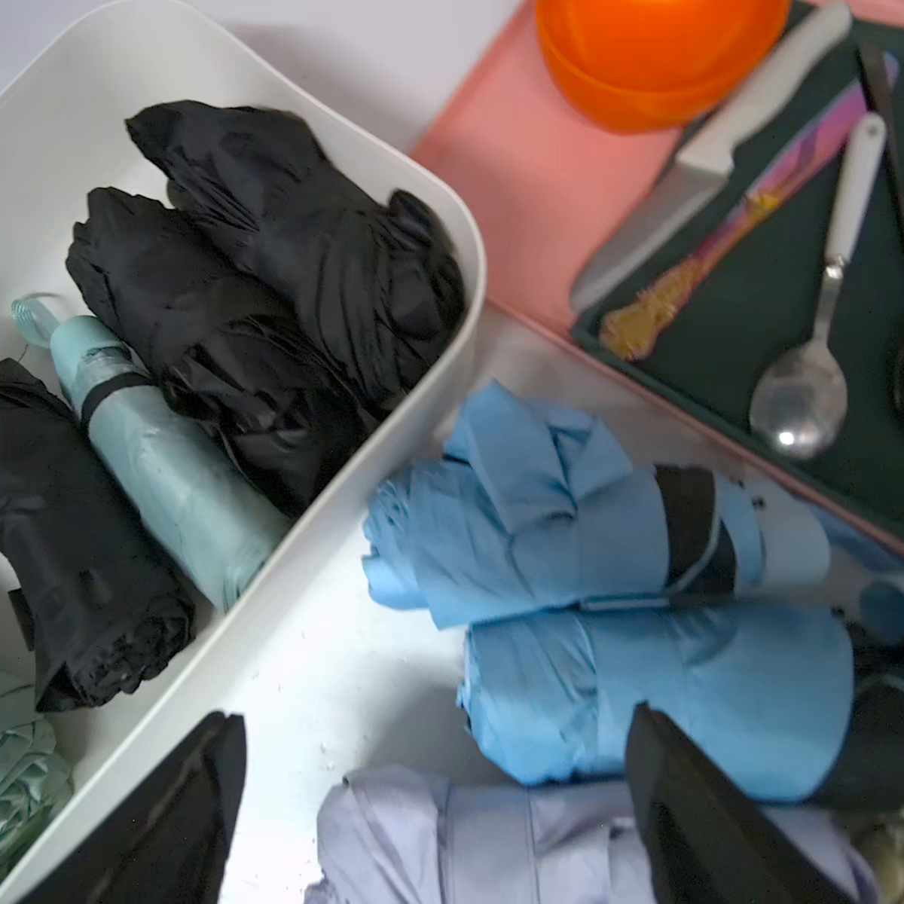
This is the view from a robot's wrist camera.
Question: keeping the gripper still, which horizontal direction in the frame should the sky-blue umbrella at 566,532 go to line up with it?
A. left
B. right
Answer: A

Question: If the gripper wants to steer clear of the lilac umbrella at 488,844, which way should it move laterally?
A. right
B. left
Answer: B

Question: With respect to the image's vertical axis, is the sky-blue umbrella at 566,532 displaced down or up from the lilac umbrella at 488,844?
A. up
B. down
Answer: A

